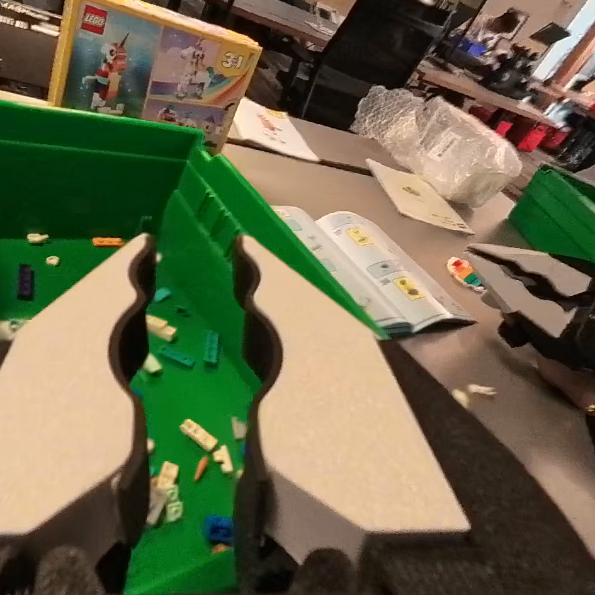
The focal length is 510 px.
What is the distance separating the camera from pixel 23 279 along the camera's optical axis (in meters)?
0.311

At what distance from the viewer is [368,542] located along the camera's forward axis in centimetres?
6.6

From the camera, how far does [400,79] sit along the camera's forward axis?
2502 millimetres

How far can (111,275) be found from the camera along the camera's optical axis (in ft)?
0.351

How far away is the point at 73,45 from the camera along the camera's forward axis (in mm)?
425

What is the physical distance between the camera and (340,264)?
507 mm

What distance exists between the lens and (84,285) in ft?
0.338

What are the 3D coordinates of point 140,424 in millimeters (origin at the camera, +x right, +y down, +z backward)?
(-25, 19, -75)

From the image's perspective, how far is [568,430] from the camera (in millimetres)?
513

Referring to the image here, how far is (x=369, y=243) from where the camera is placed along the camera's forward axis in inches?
22.94

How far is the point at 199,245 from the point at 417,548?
341mm

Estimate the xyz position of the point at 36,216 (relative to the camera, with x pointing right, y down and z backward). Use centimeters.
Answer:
(-19.4, -6.0, -34.3)

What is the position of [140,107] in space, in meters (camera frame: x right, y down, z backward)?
(-0.163, -0.195, -0.493)
